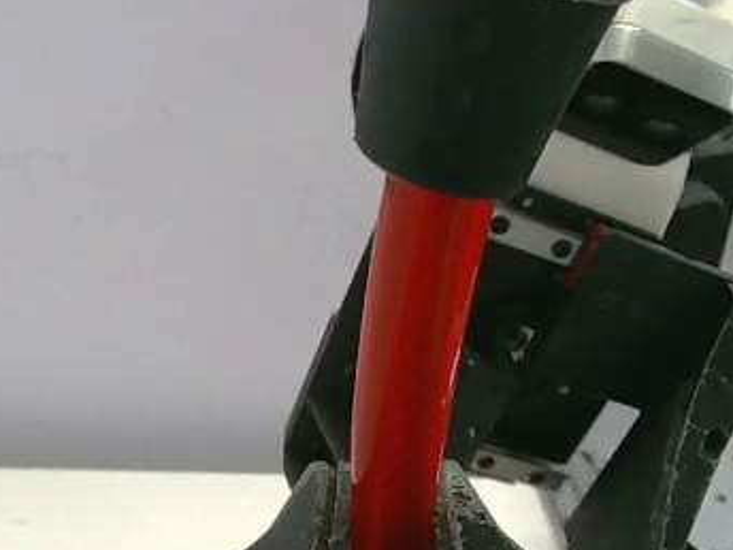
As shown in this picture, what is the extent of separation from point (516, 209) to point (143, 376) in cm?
63.8

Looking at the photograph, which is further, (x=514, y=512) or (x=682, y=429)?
(x=514, y=512)

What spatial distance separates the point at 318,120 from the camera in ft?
2.36

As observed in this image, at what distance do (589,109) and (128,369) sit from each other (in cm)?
66.2

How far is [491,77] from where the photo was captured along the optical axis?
8.3cm

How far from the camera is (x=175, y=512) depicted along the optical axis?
0.74 metres

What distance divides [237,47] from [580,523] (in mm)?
531

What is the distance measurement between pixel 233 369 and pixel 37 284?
192mm

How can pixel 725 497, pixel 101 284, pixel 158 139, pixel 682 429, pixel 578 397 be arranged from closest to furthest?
1. pixel 682 429
2. pixel 578 397
3. pixel 725 497
4. pixel 158 139
5. pixel 101 284

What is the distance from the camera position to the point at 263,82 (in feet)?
2.31

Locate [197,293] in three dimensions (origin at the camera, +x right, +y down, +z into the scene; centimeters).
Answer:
(-15.5, 1.8, 77.5)

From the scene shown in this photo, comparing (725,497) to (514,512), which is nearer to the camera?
(725,497)

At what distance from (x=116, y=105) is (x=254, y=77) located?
0.377 feet

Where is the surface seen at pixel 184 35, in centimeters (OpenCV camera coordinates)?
(-14.2, -18.6, 68.6)

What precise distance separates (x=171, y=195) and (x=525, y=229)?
0.55 metres

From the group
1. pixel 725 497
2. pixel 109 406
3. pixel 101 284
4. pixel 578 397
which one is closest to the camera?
pixel 578 397

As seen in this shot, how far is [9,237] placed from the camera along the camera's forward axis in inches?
29.30

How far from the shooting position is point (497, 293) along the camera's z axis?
0.25 metres

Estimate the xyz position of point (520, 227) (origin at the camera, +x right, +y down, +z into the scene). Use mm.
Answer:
(43, -13, 233)

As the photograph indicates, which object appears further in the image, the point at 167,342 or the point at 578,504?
the point at 167,342

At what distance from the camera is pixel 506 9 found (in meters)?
0.08

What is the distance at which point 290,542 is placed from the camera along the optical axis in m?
0.10

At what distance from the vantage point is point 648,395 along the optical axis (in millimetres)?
250
